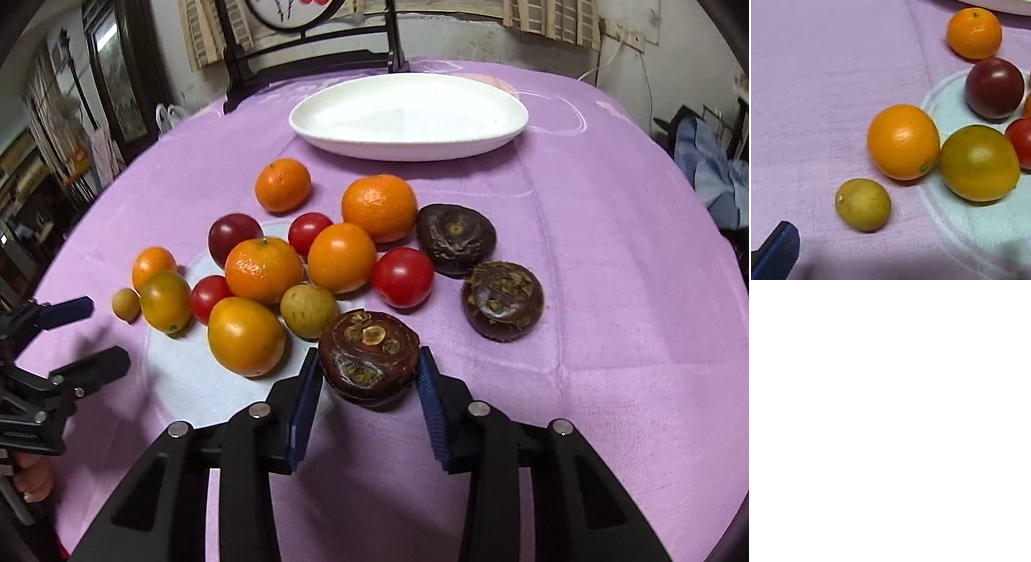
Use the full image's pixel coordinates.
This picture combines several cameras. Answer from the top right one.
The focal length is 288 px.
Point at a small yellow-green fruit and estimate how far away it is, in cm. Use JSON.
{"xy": [863, 204], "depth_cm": 12.3}
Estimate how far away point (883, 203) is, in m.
0.127
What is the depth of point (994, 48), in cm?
20.6
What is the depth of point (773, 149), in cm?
15.9
